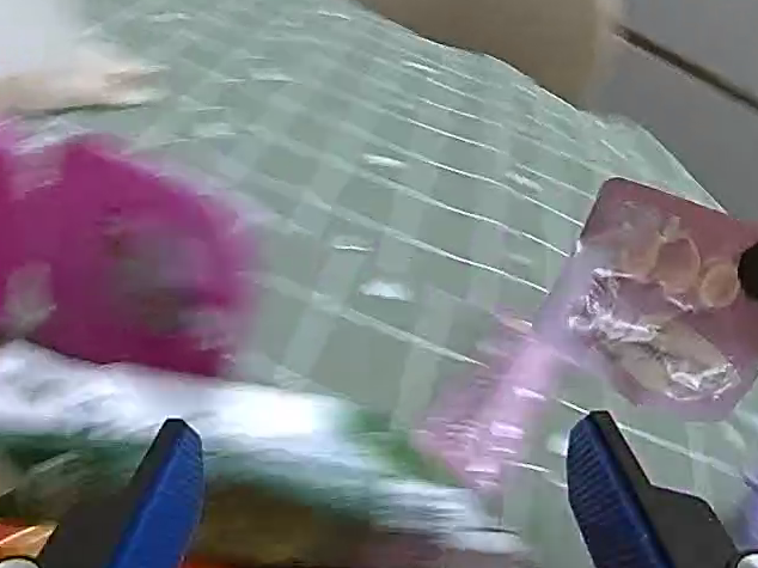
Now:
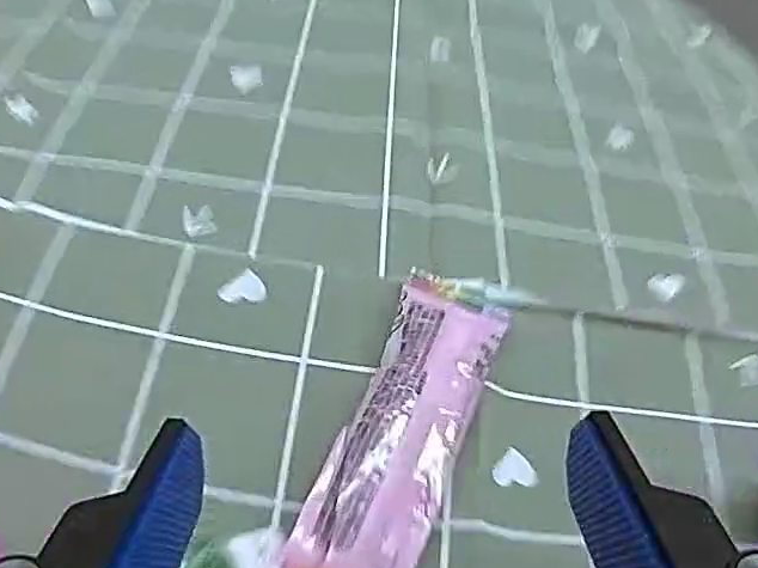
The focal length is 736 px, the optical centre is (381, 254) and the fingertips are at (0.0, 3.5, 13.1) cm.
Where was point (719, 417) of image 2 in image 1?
[709, 458]
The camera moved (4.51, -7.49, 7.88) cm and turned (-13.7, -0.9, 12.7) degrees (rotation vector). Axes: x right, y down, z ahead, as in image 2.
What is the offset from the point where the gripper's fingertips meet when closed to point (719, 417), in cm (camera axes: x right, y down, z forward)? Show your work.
In image 1: (709, 458)
Lens distortion: significant, but it mostly cancels in the depth
Without the rotation = (709, 458) rotated by (13.7, 0.9, -12.7) degrees = (732, 203)
Shift in y = 203 - 417 = -214 px
Pixels from centre = 203 - 254 = -51 px
Depth = (focal length × move down - pixels from centre × move ahead) / shift = (736 × (-7.49) - (-51) × 7.88) / (-214) = (-5512.64 - (-401.88)) / (-214) = -5110.76 / (-214) = 23.9 cm
Right of the camera ≈ 12.1 cm
Down from the camera ≈ 5.9 cm
Offset = (right, down, depth) - fingertips = (12.1, 5.9, 23.9) - (0.0, 3.5, 13.1) = (12.1, 2.4, 10.8) cm
Between the fingers? no
